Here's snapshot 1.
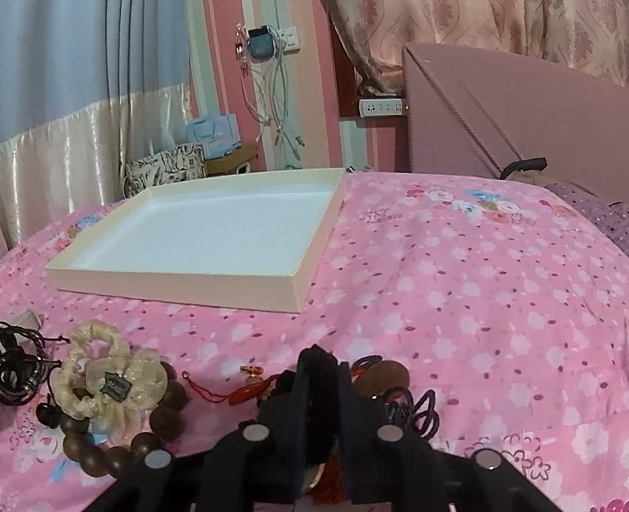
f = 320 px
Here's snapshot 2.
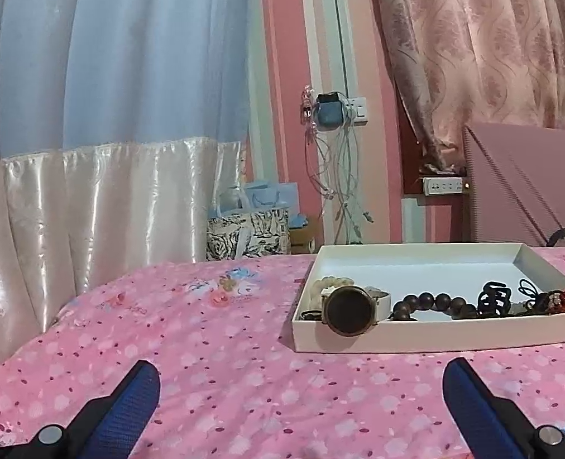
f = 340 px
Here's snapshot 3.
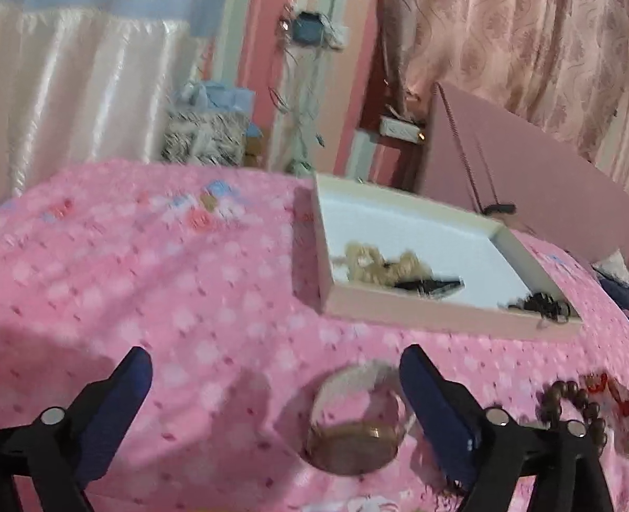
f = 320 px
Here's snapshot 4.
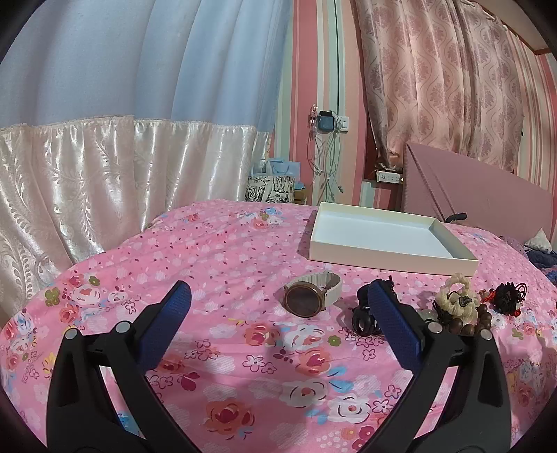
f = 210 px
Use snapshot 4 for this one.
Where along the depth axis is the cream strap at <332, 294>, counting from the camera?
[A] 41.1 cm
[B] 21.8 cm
B

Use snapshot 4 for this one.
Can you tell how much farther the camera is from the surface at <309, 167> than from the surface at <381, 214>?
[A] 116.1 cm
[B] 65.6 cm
B

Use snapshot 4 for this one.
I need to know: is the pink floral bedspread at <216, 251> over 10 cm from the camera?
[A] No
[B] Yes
B

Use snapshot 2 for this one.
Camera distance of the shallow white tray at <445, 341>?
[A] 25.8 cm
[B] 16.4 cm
A

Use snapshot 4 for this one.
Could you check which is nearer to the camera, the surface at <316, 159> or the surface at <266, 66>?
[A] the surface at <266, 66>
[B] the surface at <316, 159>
A

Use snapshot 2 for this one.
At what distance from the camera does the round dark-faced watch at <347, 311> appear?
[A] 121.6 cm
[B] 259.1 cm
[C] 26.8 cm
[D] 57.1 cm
C

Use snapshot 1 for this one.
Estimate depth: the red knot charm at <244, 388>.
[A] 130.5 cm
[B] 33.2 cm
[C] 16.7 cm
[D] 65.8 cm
C

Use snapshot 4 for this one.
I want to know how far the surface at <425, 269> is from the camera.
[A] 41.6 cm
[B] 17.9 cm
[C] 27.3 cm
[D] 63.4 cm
C

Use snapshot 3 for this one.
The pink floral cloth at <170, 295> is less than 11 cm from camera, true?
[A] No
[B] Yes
A

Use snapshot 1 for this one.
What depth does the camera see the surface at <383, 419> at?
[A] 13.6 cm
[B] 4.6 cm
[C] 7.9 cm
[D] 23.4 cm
C

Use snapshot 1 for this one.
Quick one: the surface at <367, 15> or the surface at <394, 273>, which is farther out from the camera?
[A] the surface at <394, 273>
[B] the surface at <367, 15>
B

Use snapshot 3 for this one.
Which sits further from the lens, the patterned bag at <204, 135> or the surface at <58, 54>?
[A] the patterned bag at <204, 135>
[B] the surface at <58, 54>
A

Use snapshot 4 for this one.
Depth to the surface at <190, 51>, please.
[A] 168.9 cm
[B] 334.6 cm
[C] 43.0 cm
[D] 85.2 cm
C

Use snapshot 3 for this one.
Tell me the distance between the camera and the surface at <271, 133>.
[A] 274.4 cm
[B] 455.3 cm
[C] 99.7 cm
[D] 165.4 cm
C

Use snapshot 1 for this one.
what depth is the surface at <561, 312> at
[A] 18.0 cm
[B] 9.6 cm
A

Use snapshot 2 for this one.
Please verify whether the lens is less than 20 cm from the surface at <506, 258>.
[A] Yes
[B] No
B

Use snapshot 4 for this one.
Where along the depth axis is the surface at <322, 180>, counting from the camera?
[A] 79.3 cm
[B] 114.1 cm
B

